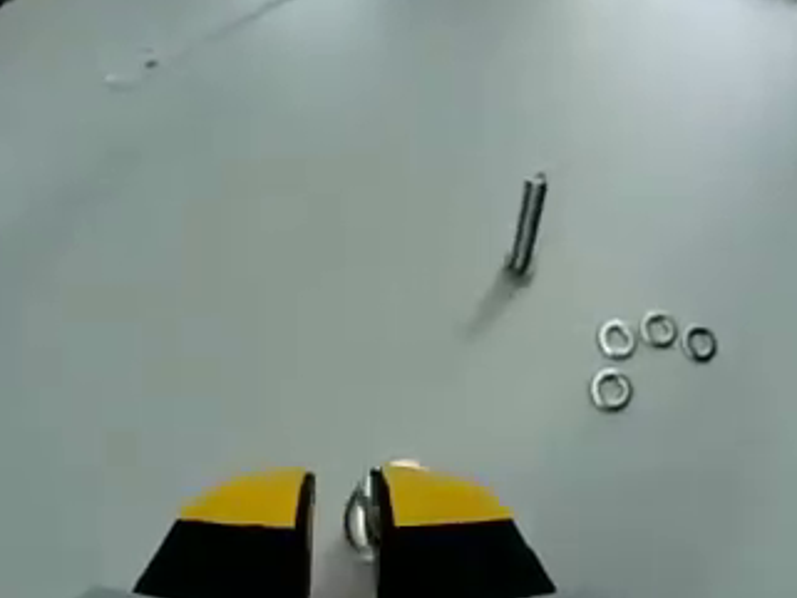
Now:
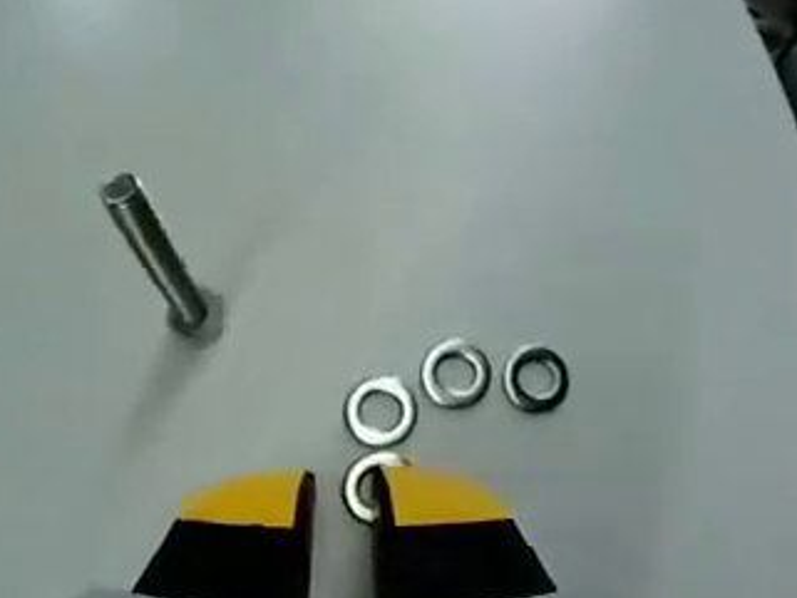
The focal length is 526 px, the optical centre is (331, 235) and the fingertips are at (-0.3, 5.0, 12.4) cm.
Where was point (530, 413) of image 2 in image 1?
[694, 360]
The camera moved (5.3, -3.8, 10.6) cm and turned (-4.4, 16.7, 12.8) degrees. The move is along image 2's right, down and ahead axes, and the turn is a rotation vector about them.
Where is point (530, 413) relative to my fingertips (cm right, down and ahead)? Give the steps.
Same point in image 1: (694, 360)
Lens distortion: noticeable, but triangulation still works here
Corrected for the turn = (694, 360) rotated by (4.4, -16.7, -12.8) degrees = (511, 248)
Shift in y = 248 - 413 = -165 px
Pixels from centre = 248 - 235 = 13 px
Depth = (focal length * move down - pixels from centre * move ahead) / shift = (526 * (-3.8) - 13 * 10.6) / (-165) = (-1998.8 - 137.8) / (-165) = -2136.6 / (-165) = 12.9 cm
Right of the camera ~ 5.4 cm
Down from the camera ~ 4.8 cm
From the fingertips = (right, down, depth) - fingertips = (5.4, 4.8, 12.9) - (-0.3, 5.0, 12.4) = (5.7, -0.2, 0.5) cm
Between the fingers? no
